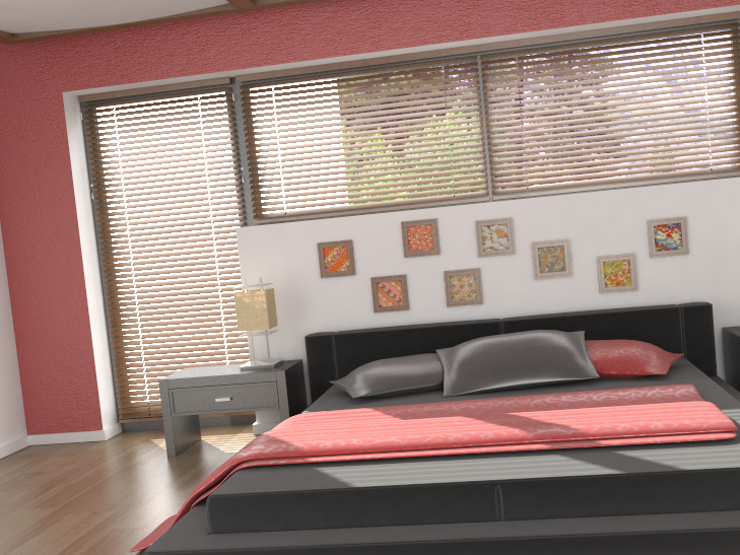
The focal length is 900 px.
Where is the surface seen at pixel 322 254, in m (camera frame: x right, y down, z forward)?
(-0.27, -0.13, 5.08)

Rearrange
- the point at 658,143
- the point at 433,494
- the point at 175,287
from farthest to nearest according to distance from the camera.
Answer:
the point at 175,287
the point at 658,143
the point at 433,494

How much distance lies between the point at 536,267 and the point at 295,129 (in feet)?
5.38

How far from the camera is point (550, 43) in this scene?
5116 millimetres

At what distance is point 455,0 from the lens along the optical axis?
4.98 meters

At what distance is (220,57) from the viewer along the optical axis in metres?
5.22

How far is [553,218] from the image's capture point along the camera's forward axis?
4869 mm

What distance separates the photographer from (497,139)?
17.2ft

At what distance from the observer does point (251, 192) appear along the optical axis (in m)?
5.45

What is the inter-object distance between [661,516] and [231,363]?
3.37m

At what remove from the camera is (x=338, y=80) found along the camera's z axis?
5299mm

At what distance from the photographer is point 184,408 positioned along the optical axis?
4810 mm

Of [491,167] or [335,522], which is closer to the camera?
[335,522]

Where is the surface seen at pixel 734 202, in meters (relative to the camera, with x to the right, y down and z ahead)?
(1.91, -0.39, 4.72)

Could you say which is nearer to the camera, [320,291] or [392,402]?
[392,402]

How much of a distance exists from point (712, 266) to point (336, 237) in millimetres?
2030

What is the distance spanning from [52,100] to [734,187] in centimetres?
390

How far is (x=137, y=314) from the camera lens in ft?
18.3

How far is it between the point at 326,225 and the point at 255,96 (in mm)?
948

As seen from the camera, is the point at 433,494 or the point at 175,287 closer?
the point at 433,494

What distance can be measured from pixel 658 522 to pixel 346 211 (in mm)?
3122

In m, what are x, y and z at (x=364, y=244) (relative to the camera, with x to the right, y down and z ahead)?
(-0.03, -0.19, 5.04)

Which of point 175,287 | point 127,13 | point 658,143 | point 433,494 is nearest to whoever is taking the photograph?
point 433,494
